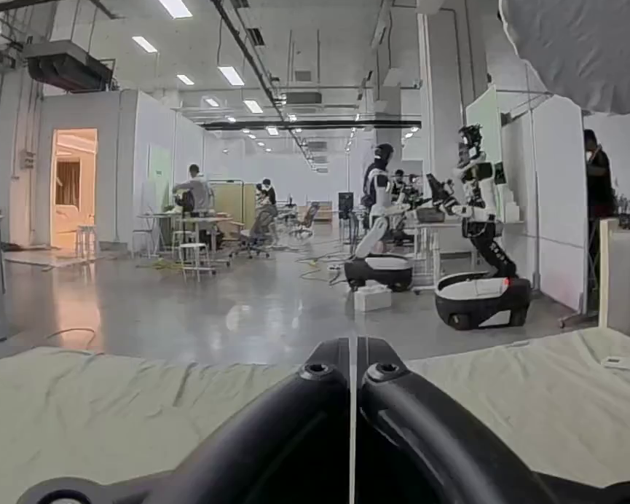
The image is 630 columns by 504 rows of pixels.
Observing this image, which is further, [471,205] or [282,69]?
[282,69]

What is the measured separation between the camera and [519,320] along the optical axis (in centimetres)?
282.3

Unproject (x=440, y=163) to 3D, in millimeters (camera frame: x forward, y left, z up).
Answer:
(5940, -1888, 1300)

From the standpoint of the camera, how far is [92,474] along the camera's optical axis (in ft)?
2.098

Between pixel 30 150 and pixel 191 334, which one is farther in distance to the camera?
pixel 30 150

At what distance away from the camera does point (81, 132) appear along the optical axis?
22.478 feet

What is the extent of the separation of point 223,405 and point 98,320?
289.8 centimetres

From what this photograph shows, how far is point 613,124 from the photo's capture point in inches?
283.02

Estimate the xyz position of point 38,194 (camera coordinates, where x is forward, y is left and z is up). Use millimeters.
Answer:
(6751, 5254, 819)

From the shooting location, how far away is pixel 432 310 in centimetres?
352.9

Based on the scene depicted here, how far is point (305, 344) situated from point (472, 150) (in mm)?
1901

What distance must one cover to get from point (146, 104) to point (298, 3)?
3587 mm

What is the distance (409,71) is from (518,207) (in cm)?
469.6

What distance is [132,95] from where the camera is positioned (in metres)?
6.786

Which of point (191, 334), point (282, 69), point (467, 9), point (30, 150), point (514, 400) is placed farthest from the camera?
point (282, 69)

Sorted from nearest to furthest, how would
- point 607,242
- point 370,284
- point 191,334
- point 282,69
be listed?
point 607,242, point 191,334, point 370,284, point 282,69

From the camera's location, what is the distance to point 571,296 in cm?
284.1

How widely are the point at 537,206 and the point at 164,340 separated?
3368mm

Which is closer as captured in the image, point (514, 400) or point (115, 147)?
point (514, 400)

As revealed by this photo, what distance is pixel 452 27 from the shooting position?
5799 mm

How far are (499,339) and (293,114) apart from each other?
21.465 feet

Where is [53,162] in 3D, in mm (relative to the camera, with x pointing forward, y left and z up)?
(6800, 4999, 1444)

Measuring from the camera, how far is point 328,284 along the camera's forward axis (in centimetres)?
503.1
